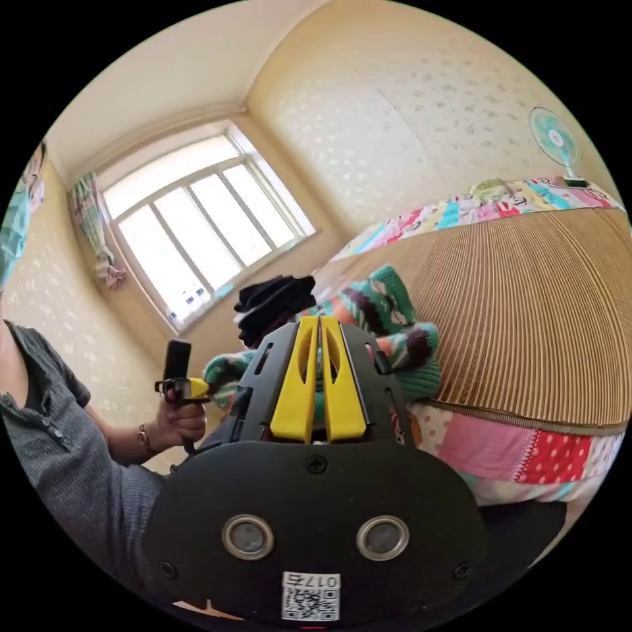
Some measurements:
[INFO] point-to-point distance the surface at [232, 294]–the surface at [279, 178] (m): 1.45
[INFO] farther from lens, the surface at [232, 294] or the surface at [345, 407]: surface at [232, 294]
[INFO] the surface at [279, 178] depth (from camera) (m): 1.74
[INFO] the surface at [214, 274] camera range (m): 1.55
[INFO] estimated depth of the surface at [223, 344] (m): 1.52
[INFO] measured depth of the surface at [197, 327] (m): 1.41
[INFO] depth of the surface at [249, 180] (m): 1.72
